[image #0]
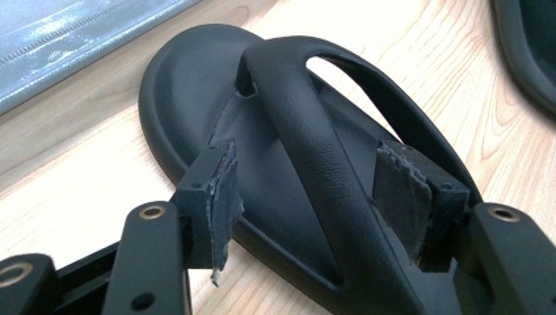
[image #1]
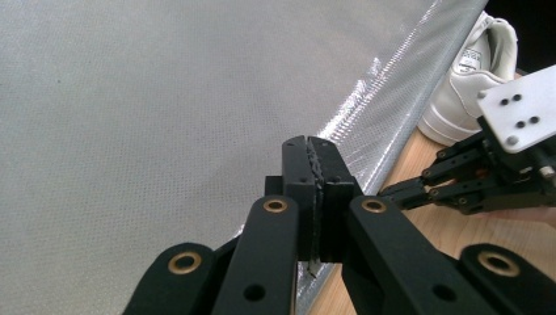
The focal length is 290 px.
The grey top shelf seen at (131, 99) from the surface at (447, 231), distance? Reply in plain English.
Straight-line distance, the grey top shelf seen at (131, 99) to the surface at (447, 231): 0.329 m.
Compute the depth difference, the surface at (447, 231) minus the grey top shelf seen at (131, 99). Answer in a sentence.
The difference in camera distance, the surface at (447, 231) minus the grey top shelf seen at (131, 99), is 0.153 m.
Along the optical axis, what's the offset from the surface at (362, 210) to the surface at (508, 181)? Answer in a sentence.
The camera's distance to the surface at (508, 181) is greater than its distance to the surface at (362, 210) by 0.150 m.
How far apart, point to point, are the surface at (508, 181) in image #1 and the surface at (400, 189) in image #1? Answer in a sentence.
The estimated distance from the surface at (400, 189) in image #1 to the surface at (508, 181) in image #1 is 0.081 m.
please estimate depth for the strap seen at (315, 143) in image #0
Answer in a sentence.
Along the camera's viewing axis, the strap seen at (315, 143) in image #0 is 0.124 m out.
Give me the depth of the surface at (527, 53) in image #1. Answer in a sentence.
The z-distance from the camera to the surface at (527, 53) in image #1 is 0.530 m.
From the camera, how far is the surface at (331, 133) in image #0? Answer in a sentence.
Relative to the camera, the surface at (331, 133) in image #0 sits at a depth of 0.125 m.
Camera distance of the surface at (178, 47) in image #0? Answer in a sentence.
The distance from the camera to the surface at (178, 47) in image #0 is 0.177 m.
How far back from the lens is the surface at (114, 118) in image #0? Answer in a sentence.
The z-distance from the camera to the surface at (114, 118) in image #0 is 0.169 m.
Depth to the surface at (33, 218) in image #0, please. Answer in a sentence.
Measured from the camera, the surface at (33, 218) in image #0 is 0.139 m away.
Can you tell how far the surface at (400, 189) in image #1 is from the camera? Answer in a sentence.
Relative to the camera, the surface at (400, 189) in image #1 sits at a depth of 0.269 m.
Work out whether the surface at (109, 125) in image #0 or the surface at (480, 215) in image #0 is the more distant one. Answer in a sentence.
Between the surface at (480, 215) in image #0 and the surface at (109, 125) in image #0, the one that lies farther from the camera is the surface at (109, 125) in image #0.
